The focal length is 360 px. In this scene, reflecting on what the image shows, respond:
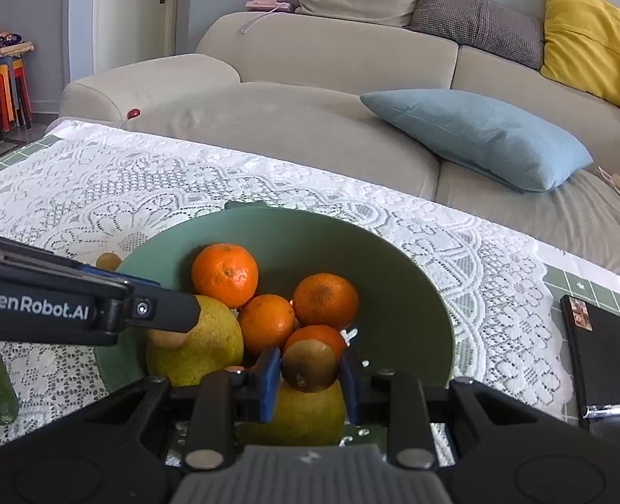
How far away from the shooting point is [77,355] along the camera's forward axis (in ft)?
0.743

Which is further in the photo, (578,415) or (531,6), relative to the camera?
(531,6)

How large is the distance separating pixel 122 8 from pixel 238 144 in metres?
2.443

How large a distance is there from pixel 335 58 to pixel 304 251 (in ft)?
3.542

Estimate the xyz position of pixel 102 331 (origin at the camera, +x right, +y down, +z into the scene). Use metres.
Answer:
(-0.061, 0.023, 0.091)

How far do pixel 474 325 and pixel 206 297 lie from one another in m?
0.235

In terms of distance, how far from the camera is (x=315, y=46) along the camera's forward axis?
3.679 feet

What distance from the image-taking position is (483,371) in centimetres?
25.7

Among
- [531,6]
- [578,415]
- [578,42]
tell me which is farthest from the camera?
[531,6]

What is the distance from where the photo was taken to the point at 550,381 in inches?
9.82

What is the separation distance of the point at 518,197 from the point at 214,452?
65.2 centimetres

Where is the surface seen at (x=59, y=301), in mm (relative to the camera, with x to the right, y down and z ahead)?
(-66, 12, 77)

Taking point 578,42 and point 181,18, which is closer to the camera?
point 578,42

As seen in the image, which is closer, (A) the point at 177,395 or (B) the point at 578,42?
(A) the point at 177,395

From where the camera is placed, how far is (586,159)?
65.3 centimetres

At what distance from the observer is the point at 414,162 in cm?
64.1

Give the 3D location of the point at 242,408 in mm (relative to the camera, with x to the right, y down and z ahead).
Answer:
(-19, 44, 95)

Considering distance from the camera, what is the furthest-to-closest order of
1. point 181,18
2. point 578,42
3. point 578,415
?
point 181,18, point 578,42, point 578,415

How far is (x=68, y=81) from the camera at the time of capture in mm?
1790

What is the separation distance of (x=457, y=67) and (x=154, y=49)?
8.256 feet

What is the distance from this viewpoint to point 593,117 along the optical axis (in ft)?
2.853

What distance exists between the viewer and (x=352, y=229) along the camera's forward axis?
254 mm

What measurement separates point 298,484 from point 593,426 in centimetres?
29.4
